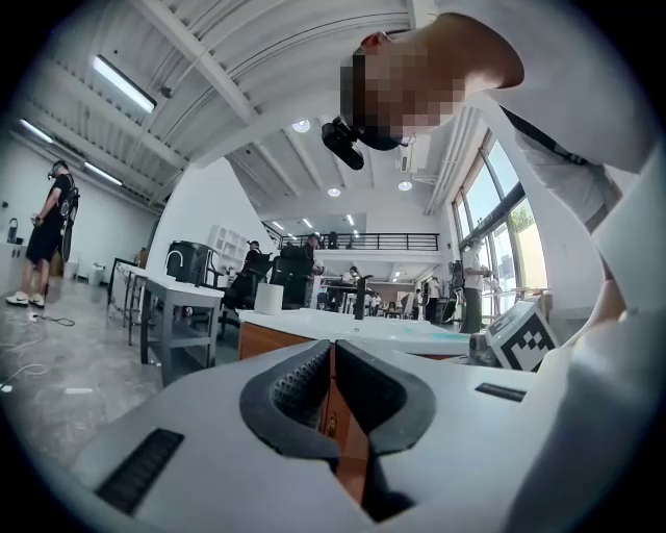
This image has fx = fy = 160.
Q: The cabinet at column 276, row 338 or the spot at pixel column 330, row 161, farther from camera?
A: It would be the spot at pixel column 330, row 161.
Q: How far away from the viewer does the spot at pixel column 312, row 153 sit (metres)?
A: The camera is 5.832 metres from the spot at pixel column 312, row 153.
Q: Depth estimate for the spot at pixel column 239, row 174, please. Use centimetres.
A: 647.4 centimetres.
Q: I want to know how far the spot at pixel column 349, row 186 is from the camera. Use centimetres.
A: Around 741.1 centimetres.
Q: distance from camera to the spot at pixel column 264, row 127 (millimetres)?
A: Estimated at 1458 millimetres.
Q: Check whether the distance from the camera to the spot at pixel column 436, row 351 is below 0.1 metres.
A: No.
